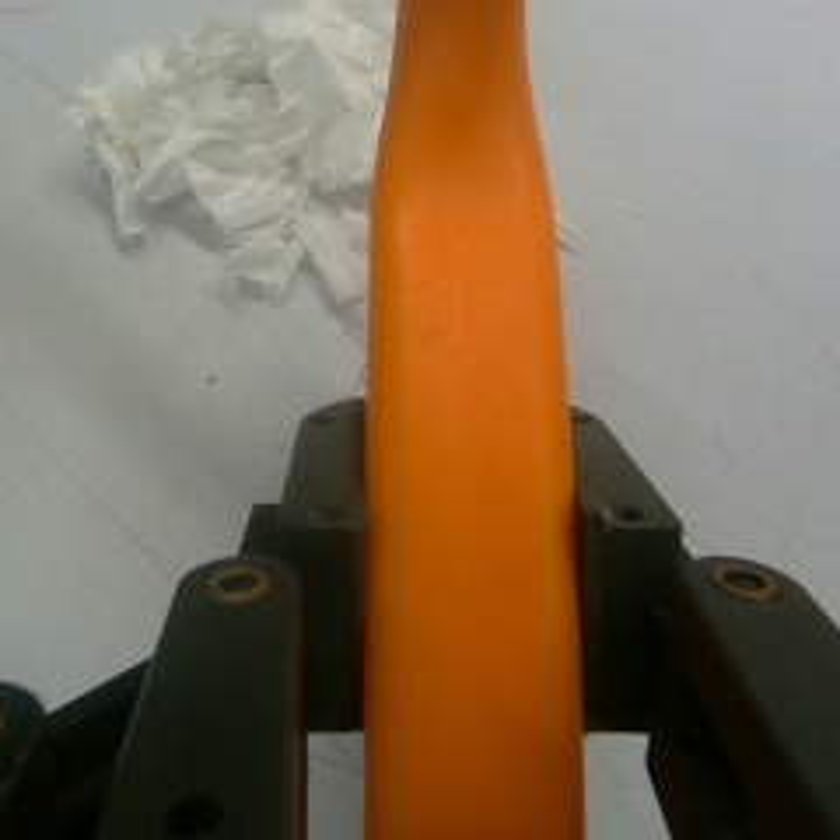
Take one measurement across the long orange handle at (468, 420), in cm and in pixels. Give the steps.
True span ≈ 2.2 cm
Edge pixels: (369, 420), (568, 420)
Apparent span = 568 − 369 = 199 px
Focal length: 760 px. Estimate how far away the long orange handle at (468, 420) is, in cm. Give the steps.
Depth = focal length × true span ÷ apparent span = 760 × 2.2 ÷ 199 = 8.4 cm
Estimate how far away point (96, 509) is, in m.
0.196
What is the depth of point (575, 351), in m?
0.216
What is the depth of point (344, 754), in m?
0.167
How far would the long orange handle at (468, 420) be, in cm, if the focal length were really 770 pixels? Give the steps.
Depth = focal length × true span ÷ apparent span = 770 × 2.2 ÷ 199 = 8.5 cm
